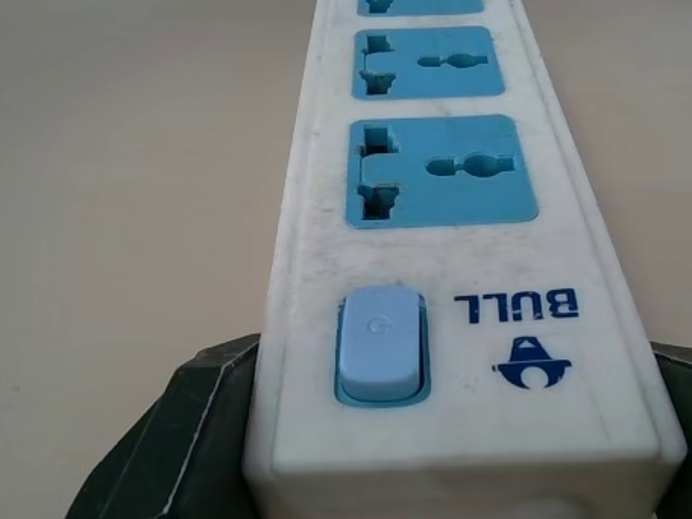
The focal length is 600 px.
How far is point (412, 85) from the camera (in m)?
0.129
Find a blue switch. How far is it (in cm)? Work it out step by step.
Pixel: (383, 328)
Endpoints: (339, 344), (422, 344)
Apparent span = 422 − 339 = 83 px
Actual span ≈ 1.1 cm
Depth = focal length × actual span ÷ apparent span = 600 × 1.1 ÷ 83 = 8.0 cm
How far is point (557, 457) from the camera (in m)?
0.070
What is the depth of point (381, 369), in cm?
7.6
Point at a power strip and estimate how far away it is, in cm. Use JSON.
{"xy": [460, 396], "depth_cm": 7.6}
